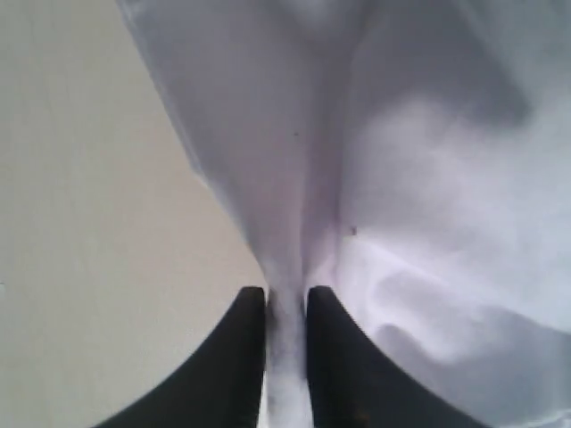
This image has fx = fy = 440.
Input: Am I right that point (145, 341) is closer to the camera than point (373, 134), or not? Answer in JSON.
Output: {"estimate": false}
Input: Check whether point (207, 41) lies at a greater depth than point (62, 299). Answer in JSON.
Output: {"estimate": false}
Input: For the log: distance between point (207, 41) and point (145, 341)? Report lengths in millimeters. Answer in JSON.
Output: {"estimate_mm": 129}
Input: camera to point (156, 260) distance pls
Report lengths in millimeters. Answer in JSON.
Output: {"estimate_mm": 182}
